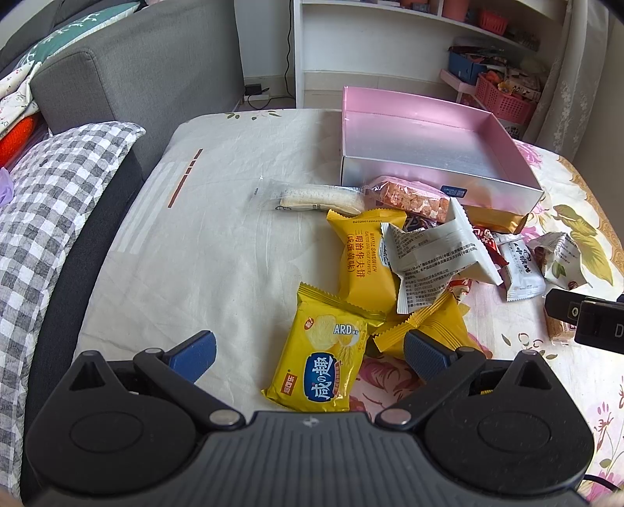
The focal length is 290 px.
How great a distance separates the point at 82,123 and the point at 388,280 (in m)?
0.525

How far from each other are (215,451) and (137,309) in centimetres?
23.1

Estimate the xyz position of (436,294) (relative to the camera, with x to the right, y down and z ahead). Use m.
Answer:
(0.091, 0.021, 0.192)

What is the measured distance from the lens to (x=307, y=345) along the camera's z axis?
0.188 metres

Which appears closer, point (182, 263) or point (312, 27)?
point (182, 263)

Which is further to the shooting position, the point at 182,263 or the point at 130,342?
the point at 182,263

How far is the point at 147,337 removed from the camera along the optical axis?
21.8 centimetres

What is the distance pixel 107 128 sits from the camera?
12.21 inches

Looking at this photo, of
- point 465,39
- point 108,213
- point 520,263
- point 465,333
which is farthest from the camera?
point 465,39

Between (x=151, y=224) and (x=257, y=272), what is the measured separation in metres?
0.143

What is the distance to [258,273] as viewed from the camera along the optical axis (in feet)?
0.831

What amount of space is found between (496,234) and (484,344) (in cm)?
10.7

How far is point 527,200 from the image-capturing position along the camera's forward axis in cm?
27.1

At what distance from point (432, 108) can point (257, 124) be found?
27.2 centimetres

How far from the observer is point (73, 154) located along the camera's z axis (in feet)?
0.881

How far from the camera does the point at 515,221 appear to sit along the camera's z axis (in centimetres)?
22.5

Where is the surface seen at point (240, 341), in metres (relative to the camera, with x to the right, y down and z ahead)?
(-0.054, 0.060, 0.219)

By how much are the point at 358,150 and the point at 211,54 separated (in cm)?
64.3

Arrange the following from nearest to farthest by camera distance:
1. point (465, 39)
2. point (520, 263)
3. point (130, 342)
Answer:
1. point (130, 342)
2. point (520, 263)
3. point (465, 39)

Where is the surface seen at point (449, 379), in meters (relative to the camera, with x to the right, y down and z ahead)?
(0.041, 0.033, 0.073)

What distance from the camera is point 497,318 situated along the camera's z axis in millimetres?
221

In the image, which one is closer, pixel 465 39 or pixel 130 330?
pixel 130 330

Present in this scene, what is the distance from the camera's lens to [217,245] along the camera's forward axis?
270mm
